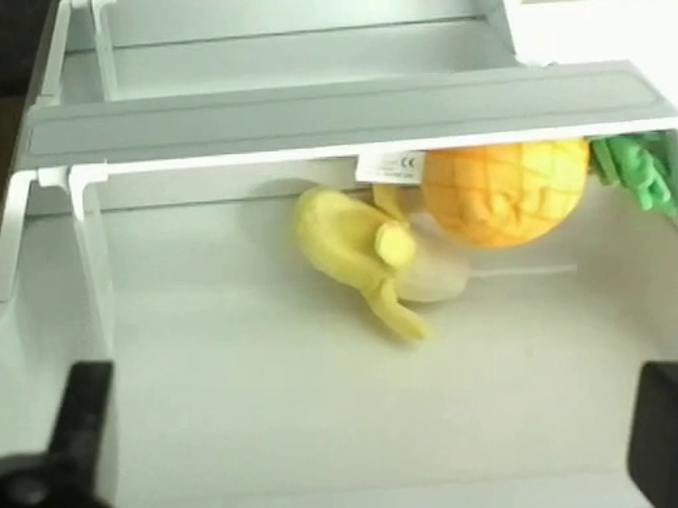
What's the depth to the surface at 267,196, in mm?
665 mm.
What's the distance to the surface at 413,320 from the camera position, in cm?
64.9 cm.
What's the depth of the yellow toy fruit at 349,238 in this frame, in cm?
63.9 cm.
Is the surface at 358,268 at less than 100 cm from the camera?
Yes.
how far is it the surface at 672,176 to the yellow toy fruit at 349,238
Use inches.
7.6 in.
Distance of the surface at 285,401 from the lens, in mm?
618 mm.
